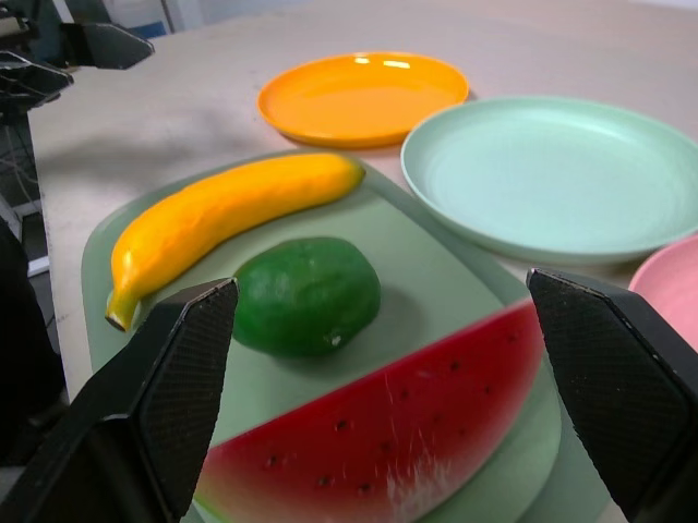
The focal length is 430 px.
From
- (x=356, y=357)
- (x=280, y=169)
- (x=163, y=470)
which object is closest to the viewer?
(x=163, y=470)

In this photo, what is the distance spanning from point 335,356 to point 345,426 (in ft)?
0.257

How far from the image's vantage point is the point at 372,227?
10.15 inches

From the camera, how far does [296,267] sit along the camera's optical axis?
0.182 m

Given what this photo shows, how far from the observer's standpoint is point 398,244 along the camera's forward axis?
243mm

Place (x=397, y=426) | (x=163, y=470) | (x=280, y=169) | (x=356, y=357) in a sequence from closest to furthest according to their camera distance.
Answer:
(x=163, y=470), (x=397, y=426), (x=356, y=357), (x=280, y=169)

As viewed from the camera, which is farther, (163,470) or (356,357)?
(356,357)

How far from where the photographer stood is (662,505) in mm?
62

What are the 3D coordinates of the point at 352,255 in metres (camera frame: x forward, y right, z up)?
(0.196, 0.004, 0.002)

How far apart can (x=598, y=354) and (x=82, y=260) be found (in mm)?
281

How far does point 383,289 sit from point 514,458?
0.097 metres

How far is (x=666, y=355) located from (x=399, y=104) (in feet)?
1.210

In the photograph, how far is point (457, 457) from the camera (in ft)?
0.424

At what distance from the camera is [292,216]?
0.910 ft

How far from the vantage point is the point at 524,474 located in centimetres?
14.7

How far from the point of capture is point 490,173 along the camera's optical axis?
11.39 inches

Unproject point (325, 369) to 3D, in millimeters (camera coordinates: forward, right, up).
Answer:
(189, -8, -48)

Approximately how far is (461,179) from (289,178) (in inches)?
4.46

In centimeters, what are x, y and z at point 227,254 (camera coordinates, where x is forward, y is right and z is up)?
(25.5, -6.9, 0.4)

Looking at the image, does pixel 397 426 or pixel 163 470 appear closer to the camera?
pixel 163 470

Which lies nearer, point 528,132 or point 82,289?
point 82,289

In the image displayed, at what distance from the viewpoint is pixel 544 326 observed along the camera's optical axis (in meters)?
0.096

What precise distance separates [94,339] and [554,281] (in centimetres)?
21.3
